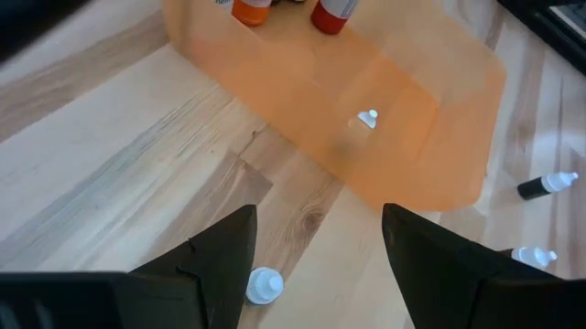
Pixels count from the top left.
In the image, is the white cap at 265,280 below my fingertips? yes
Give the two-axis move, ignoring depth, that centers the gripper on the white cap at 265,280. 24 millimetres to the left / 43 millimetres down
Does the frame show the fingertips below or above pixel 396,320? above
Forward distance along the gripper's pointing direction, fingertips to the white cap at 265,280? approximately 17 millimetres
